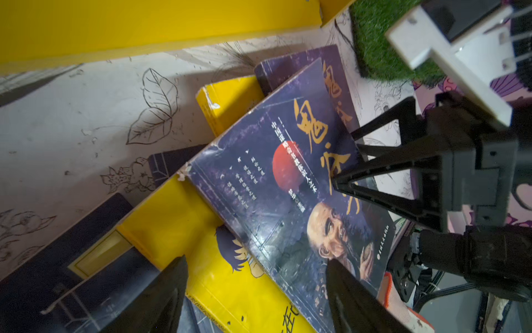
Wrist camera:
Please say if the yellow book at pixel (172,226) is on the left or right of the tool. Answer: left
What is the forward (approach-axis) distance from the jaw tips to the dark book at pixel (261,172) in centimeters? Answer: 5.7 cm
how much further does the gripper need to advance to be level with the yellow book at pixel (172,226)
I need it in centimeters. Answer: 3.0 cm
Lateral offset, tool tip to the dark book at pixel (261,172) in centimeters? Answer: right: 0.5 cm
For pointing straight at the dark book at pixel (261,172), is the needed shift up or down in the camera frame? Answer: up
